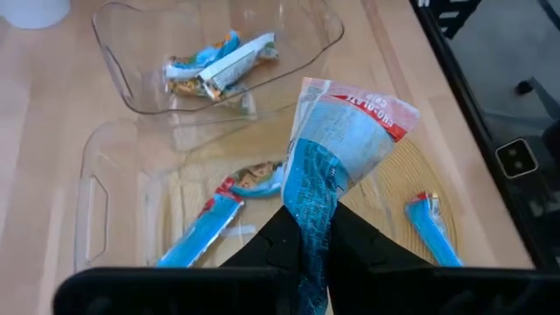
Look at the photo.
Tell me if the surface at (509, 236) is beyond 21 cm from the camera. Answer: yes
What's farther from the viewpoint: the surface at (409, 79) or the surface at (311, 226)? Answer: Of the surface at (409, 79) and the surface at (311, 226), the one sitting further away is the surface at (409, 79).
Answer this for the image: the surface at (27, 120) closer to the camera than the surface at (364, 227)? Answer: no
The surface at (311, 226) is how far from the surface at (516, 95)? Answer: A straight line from the surface at (516, 95) to the surface at (311, 226) would be 183.1 cm long.
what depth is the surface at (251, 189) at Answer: From the viewpoint of this photo, the surface at (251, 189) is 33.2 cm away.
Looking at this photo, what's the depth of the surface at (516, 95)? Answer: The camera sees the surface at (516, 95) at a depth of 143.1 cm.
